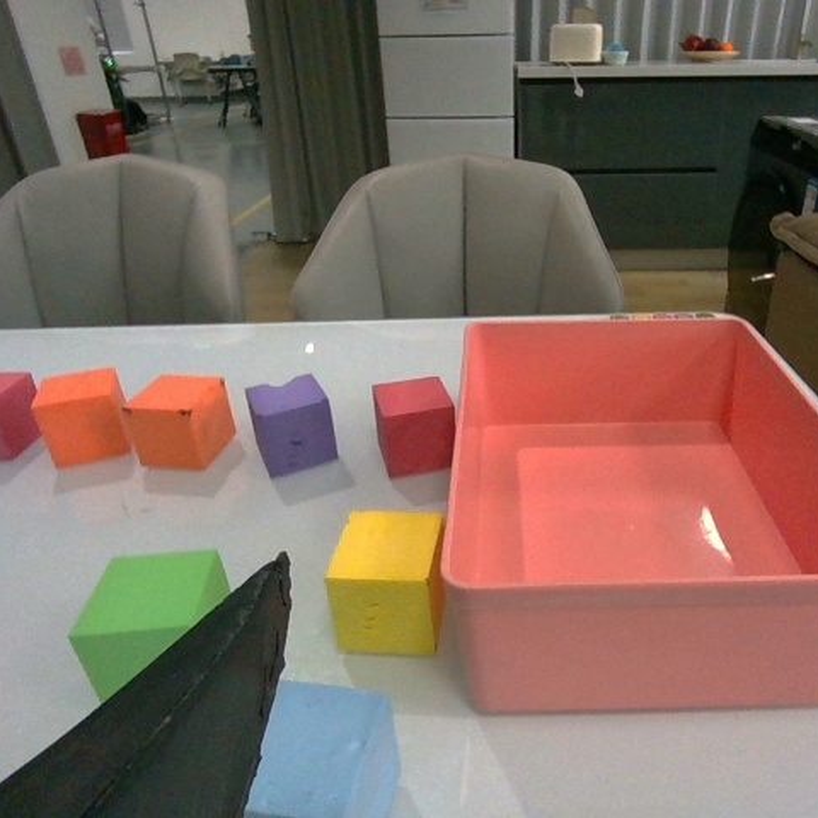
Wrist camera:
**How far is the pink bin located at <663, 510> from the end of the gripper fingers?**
roughly 17.7 inches

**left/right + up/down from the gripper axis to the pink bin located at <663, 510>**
right by 5.0 inches, down by 10.1 inches

